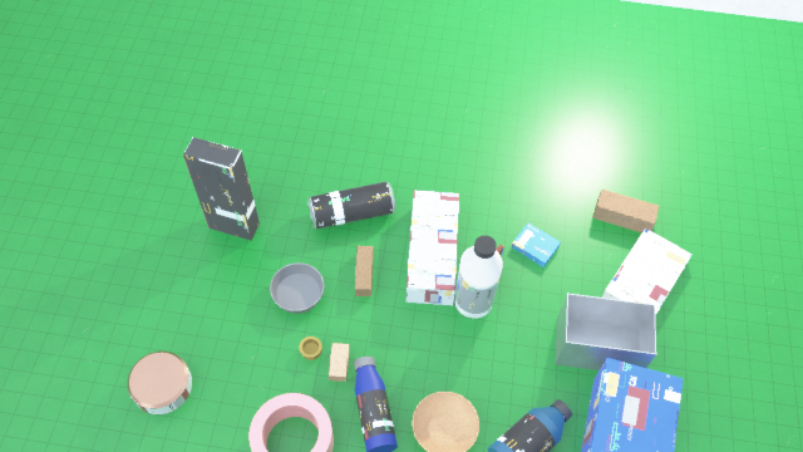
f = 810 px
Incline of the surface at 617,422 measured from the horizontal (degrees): 0
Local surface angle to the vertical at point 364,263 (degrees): 90
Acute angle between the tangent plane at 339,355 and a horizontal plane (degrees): 0
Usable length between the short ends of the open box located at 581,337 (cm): 12
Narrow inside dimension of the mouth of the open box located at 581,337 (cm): 7
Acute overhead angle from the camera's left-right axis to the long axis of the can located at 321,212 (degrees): 14
